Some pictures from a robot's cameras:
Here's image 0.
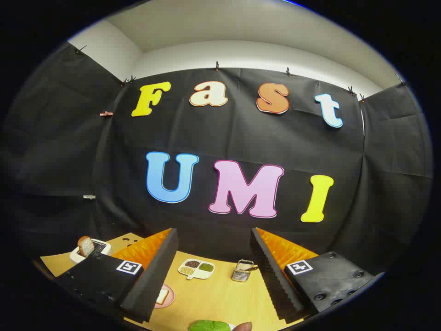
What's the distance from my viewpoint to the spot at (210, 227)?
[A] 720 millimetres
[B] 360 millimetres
[A] 720 millimetres
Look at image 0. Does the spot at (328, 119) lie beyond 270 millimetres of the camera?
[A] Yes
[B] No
[A] Yes
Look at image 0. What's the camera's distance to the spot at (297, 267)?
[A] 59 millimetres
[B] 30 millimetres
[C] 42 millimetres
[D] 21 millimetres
[A] 59 millimetres
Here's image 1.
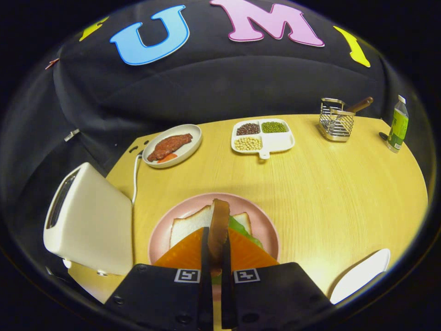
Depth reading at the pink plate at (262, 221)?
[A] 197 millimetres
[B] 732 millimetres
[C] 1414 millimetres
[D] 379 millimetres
[A] 197 millimetres
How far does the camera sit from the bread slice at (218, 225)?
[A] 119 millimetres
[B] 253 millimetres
[A] 119 millimetres
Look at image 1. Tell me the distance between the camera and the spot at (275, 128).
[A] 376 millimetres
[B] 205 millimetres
[A] 376 millimetres
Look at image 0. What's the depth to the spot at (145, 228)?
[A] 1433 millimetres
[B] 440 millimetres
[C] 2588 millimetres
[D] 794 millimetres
[D] 794 millimetres
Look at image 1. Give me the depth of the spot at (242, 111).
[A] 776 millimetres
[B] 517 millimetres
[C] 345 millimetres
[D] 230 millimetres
[B] 517 millimetres
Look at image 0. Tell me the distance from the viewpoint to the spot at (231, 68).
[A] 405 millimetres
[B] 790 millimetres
[B] 790 millimetres
